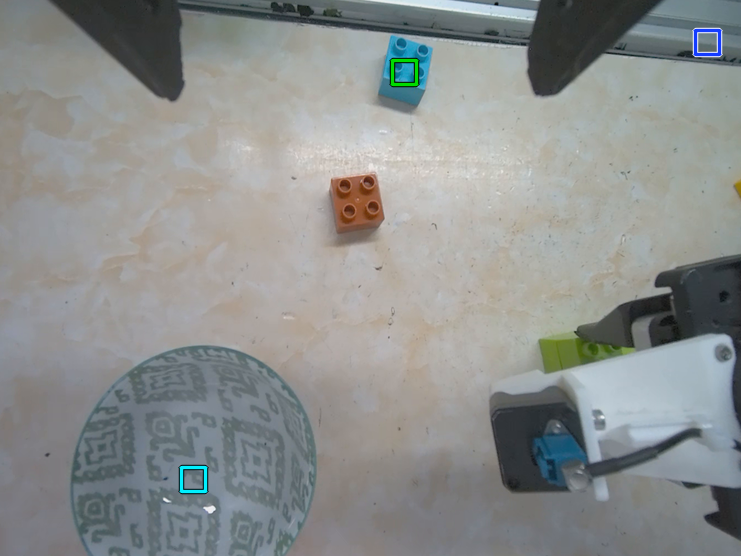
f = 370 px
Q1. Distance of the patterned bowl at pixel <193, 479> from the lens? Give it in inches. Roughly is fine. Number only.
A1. 8

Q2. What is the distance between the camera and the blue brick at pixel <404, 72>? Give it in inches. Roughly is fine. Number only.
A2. 10

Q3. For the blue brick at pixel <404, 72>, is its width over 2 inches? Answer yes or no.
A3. No.

